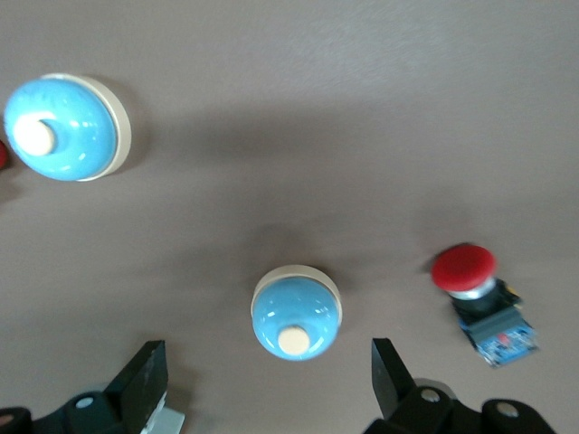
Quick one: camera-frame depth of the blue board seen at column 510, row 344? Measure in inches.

About 8.9in.

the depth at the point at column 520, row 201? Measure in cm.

I'd estimate 22.1cm.

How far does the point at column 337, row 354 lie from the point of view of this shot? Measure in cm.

Around 27.1cm.

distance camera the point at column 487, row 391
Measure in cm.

Looks like 27.4cm.

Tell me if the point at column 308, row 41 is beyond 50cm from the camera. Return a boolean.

False

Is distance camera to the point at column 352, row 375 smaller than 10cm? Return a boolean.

False

